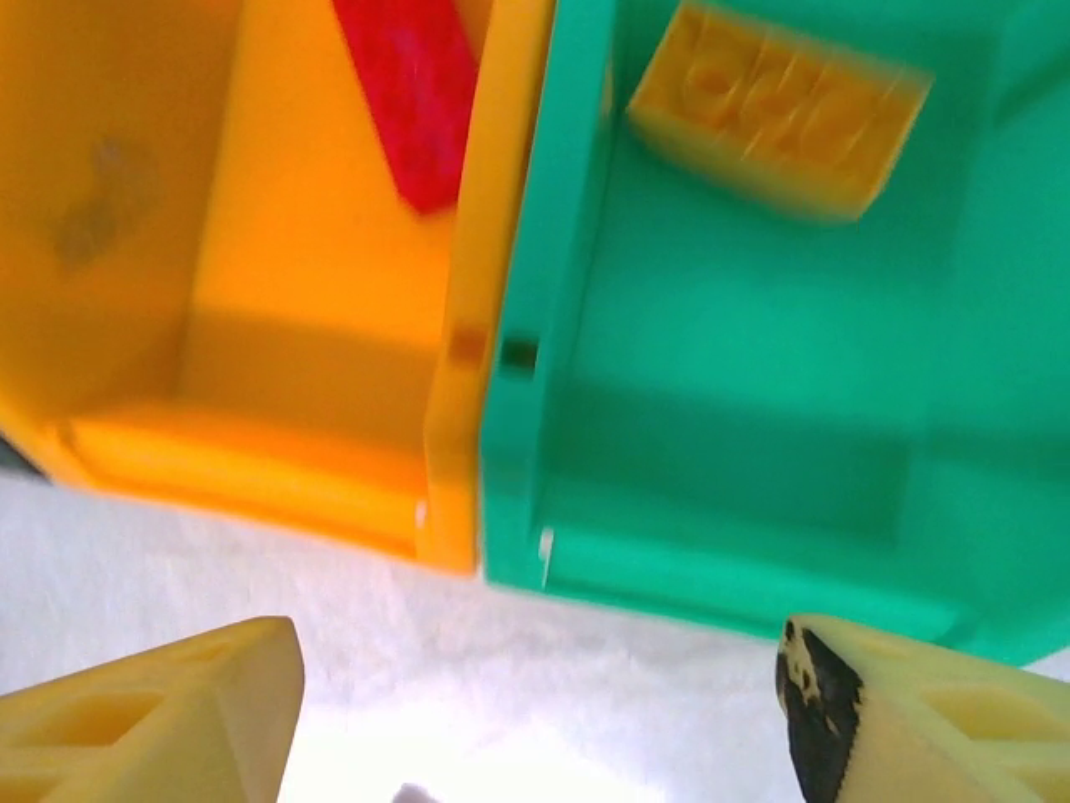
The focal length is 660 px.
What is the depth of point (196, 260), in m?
0.203
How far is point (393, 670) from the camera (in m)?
0.203
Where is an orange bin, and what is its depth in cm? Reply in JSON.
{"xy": [239, 333], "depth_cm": 20.2}
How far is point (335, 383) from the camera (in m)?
0.199
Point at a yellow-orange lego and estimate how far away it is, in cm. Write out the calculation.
Location: (771, 112)
Edge pixels: (645, 73), (898, 155)
Apparent size = sqrt((898 - 645)**2 + (155 - 73)**2) = 266 px
True size ~ 6.5 cm
Depth = focal length * true size / apparent size = 660 * 6.5 / 266 = 16.1 cm
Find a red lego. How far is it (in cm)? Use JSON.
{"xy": [410, 54], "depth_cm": 17.8}
